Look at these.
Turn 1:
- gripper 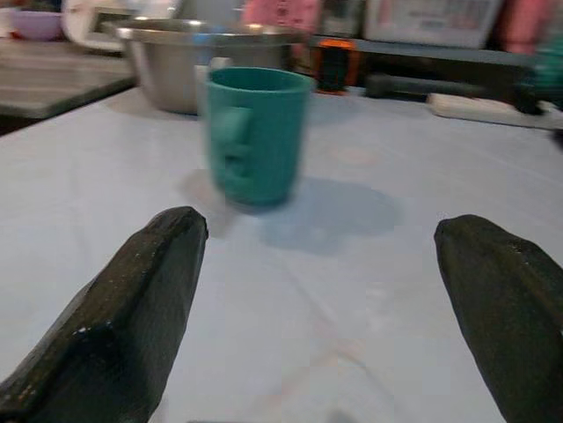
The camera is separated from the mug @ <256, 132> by 23.9 centimetres.
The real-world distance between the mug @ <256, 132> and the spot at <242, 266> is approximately 8.8 centimetres.
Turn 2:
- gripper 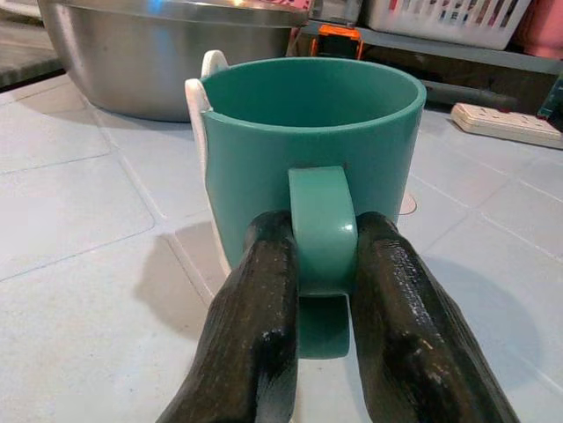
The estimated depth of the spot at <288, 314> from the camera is 6.1 centimetres.
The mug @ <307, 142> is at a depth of 9.2 centimetres.
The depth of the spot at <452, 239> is 23.7 centimetres.
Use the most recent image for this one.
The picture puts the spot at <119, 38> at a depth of 28.3 centimetres.
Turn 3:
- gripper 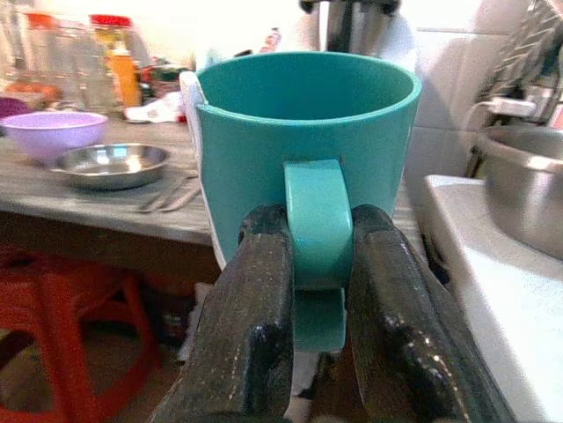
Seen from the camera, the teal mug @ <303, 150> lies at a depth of 9.0 centimetres.
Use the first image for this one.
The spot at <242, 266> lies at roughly 22.7 centimetres from the camera.
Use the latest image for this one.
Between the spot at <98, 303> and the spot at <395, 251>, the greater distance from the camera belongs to the spot at <98, 303>.
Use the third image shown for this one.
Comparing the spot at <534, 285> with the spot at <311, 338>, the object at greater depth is the spot at <534, 285>.
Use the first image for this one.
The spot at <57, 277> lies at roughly 21.0 centimetres from the camera.
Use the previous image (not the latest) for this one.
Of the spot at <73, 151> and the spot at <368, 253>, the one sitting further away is the spot at <73, 151>.
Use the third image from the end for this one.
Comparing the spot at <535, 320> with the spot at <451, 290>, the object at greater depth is the spot at <451, 290>.
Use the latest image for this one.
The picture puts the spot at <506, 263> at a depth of 35.2 centimetres.
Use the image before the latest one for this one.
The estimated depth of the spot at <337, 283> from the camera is 8.1 centimetres.
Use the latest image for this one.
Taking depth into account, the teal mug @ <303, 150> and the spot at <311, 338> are 5.0 centimetres apart.
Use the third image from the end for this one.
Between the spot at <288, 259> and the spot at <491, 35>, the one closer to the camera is the spot at <288, 259>.
